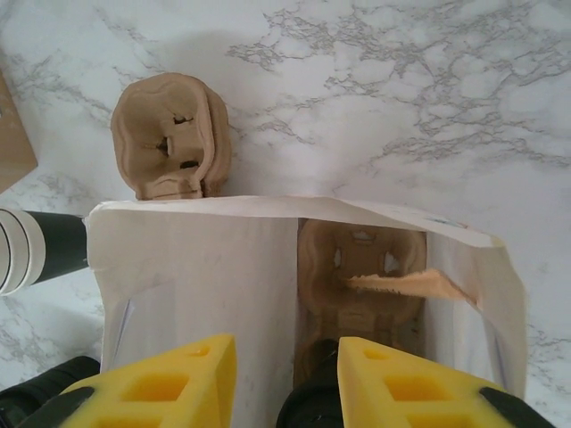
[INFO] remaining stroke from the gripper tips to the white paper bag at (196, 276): 6.4 cm
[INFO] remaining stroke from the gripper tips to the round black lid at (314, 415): 8.1 cm
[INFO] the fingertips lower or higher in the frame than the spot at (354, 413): higher
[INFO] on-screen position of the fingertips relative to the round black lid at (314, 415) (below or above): above
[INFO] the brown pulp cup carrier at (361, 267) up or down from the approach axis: down
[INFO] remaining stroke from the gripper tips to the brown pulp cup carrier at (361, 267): 22.0 cm
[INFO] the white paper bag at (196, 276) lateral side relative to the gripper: left
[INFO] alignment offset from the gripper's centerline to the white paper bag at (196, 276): 4.2 cm left / 2.0 cm down
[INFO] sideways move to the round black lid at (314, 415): 1.7 cm right
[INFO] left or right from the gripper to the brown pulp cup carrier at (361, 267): right
